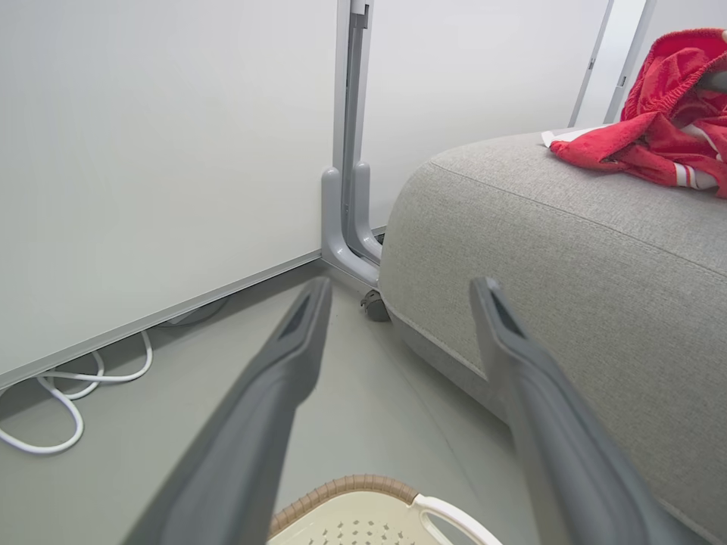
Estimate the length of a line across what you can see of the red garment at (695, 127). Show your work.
Actual span ≈ 14.7 cm
Edge pixels: (683, 185), (717, 29)
Apparent span = √((717 - 683)² + (185 - 29)²) = 160 px
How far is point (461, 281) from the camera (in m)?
0.429
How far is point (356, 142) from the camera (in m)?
0.697
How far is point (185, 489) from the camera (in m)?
0.053
